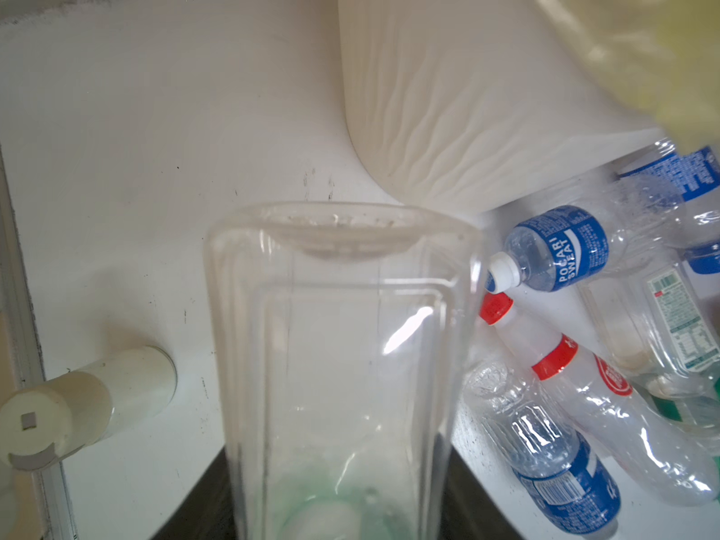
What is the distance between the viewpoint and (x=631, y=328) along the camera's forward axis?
30.9cm

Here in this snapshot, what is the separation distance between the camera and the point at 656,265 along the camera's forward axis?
26.1 centimetres

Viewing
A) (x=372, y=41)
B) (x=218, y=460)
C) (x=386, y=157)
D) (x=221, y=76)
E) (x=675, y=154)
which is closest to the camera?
(x=218, y=460)

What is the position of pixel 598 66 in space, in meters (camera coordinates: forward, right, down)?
(0.091, 0.068, -0.054)

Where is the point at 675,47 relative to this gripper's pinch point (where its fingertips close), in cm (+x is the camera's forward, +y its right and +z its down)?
(-1.7, 8.3, -10.0)

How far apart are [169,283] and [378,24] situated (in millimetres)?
272

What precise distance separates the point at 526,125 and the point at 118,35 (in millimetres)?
408

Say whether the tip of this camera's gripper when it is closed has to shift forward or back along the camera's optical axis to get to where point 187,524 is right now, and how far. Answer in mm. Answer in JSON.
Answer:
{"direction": "back", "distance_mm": 38}

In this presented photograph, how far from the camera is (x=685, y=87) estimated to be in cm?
8.5

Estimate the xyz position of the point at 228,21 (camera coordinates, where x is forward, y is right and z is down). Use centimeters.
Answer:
(31.0, -14.1, -24.8)

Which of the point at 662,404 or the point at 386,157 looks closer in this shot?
the point at 386,157

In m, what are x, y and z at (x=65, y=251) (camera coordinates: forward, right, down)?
(0.281, -0.296, -0.017)

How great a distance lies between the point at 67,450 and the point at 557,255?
1.185 feet

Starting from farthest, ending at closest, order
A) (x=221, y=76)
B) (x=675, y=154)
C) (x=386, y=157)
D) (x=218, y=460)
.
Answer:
(x=221, y=76), (x=675, y=154), (x=386, y=157), (x=218, y=460)

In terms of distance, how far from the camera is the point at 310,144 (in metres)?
0.306

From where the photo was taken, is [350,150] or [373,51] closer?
[373,51]

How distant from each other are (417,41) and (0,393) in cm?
47.7

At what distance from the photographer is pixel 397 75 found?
15.4 cm

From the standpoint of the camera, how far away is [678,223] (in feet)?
0.885

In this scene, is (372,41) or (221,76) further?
(221,76)

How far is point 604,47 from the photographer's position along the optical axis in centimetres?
8.6

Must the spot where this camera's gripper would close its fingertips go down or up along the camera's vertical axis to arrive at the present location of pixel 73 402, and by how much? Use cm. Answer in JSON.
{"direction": "down", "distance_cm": 2.8}

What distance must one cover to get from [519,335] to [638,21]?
0.784 ft

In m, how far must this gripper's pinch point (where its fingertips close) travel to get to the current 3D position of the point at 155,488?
0.294

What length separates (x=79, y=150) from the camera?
0.289 meters

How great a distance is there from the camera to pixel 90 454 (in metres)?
0.270

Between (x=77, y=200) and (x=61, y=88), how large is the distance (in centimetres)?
11.5
